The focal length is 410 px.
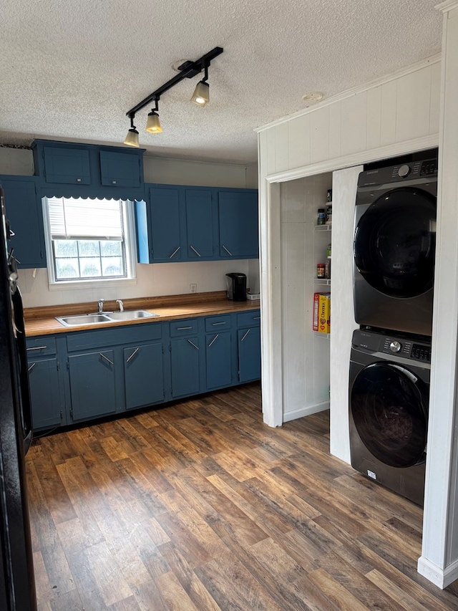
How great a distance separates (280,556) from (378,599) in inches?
18.4

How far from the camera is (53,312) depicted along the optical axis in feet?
12.7

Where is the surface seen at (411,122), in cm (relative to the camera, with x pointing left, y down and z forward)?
(-96, -95, 214)

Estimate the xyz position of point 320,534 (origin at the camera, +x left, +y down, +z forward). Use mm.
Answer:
(-483, 1213, 2172)

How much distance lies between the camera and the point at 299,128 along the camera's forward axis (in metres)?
2.90

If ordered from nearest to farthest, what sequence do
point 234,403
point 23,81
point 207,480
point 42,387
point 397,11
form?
point 397,11
point 23,81
point 207,480
point 42,387
point 234,403

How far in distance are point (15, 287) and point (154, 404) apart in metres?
2.92

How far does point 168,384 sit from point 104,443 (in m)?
0.84

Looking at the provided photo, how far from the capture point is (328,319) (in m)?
3.48

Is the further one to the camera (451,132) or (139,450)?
(139,450)

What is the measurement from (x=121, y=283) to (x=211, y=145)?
1.63m

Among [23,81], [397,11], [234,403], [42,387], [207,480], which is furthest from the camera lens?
[234,403]

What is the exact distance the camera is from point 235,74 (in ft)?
7.28

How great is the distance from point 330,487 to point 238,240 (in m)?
2.76

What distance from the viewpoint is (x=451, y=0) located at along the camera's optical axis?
1567mm

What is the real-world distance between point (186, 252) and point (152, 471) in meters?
2.20

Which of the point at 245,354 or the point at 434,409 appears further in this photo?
the point at 245,354

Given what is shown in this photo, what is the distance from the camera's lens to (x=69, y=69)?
6.96 feet

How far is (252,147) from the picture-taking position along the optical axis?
3.96m

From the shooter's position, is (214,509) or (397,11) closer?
(397,11)

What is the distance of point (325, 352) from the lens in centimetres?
373

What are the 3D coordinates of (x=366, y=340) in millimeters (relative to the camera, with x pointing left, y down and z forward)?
(-852, 218, 2549)

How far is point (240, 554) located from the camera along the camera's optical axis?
6.70 ft
